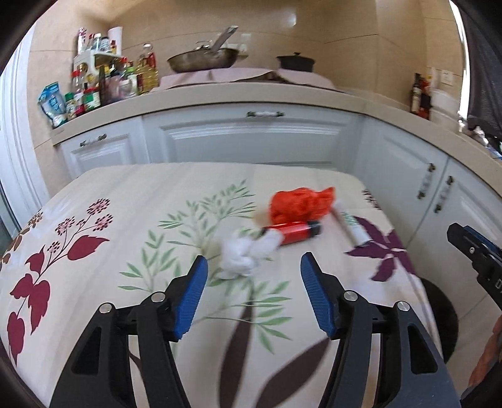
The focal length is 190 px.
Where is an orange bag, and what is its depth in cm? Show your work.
Position in the image: (300, 204)
Edges: (300, 187), (304, 221)
Size in pixels = √((304 − 300)² + (221 − 187)²) = 34 px
Real size ≈ 4.3 cm
Depth = focal length × real size / size in pixels = 190 × 4.3 / 34 = 24.0 cm
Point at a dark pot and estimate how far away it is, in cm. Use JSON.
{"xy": [295, 62], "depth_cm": 67.3}
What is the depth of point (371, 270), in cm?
18.5
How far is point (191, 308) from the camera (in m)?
0.082
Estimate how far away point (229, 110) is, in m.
0.535
